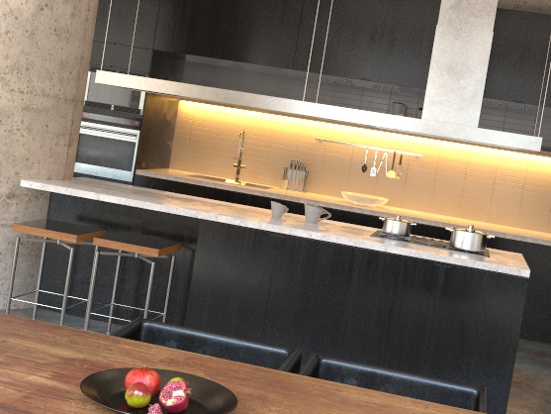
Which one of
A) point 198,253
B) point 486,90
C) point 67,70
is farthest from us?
point 486,90

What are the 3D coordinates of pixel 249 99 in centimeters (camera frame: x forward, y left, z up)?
(603, 18, 74)

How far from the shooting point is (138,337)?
3555mm

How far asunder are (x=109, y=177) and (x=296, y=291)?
378 centimetres

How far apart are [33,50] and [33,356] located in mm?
3887

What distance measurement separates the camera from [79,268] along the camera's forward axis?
650cm

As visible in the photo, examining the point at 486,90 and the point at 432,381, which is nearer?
the point at 432,381

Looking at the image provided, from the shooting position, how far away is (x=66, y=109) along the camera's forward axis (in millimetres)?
6502

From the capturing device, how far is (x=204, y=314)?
19.5 ft

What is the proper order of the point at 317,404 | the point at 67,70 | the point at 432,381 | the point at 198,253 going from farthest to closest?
the point at 67,70 → the point at 198,253 → the point at 432,381 → the point at 317,404

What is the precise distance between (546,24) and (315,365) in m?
5.68

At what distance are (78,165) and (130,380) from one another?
6.83 meters

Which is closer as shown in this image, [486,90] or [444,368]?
[444,368]

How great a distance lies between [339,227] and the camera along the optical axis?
249 inches

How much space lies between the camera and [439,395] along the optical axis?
3.31m

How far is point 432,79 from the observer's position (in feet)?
19.1

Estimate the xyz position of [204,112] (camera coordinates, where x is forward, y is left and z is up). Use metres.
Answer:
(9.79, 0.79, 1.06)

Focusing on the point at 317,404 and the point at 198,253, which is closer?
the point at 317,404

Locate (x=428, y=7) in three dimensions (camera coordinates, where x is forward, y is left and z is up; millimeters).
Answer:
(8199, -1454, 1891)

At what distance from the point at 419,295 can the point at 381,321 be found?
11.9 inches

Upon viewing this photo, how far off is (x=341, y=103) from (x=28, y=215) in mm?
4105

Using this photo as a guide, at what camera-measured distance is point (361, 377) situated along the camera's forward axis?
133 inches

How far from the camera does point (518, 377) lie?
6.65m
